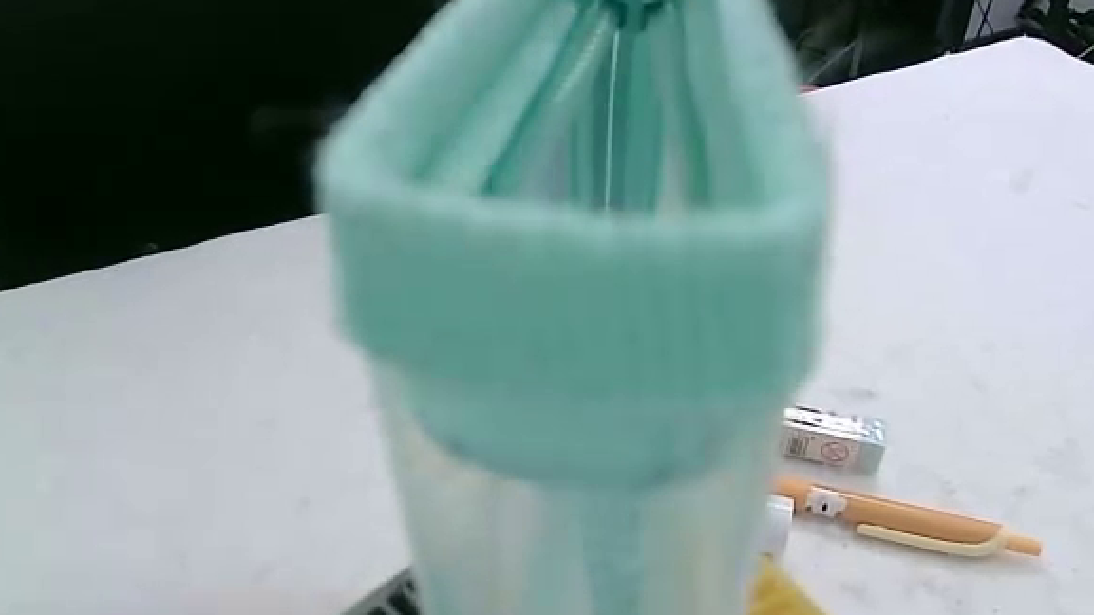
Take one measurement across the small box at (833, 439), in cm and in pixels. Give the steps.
True span ≈ 2.0 cm
Edges: (828, 466), (838, 414)
Apparent span = √((838 - 828)² + (466 - 414)²) = 53 px
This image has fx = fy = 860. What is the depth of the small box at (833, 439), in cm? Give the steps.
Distance = focal length × true span / apparent span = 860 × 2.0 / 53 = 32.5 cm
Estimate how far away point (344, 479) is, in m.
0.323
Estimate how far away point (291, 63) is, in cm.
56.8
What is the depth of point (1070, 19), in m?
1.780
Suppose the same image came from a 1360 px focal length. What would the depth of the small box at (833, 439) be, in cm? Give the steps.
Distance = focal length × true span / apparent span = 1360 × 2.0 / 53 = 51.3 cm
